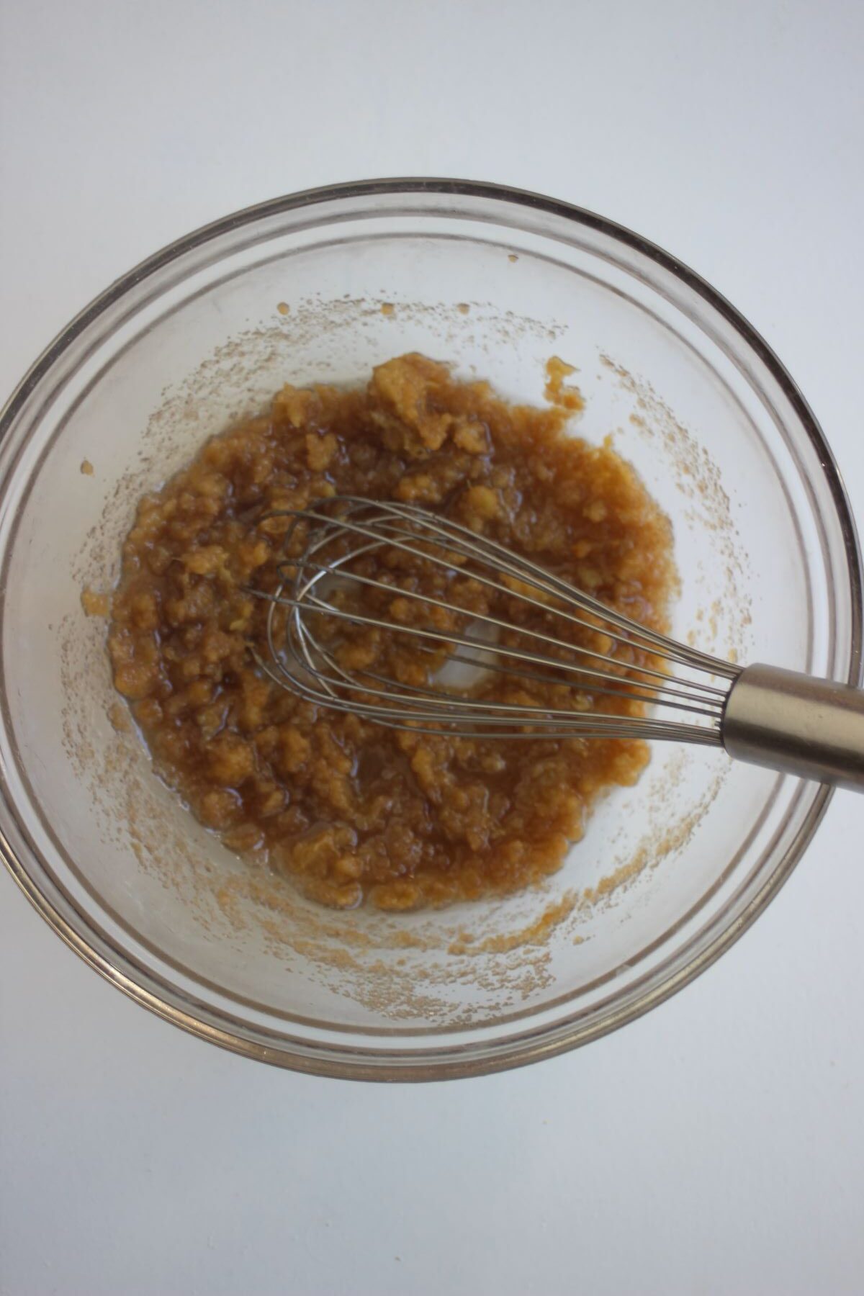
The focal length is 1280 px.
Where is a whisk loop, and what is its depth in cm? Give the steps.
Location: (473, 635)
Opposite edges: (279, 577), (721, 709)
Apparent size = √((721 - 279)² + (709 - 577)²) = 461 px
Actual size ≈ 11.5 cm
Depth = focal length · actual size / apparent size = 1280 · 11.5 / 461 = 31.9 cm
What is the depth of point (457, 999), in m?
0.30
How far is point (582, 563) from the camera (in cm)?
32.0
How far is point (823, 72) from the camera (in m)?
0.34
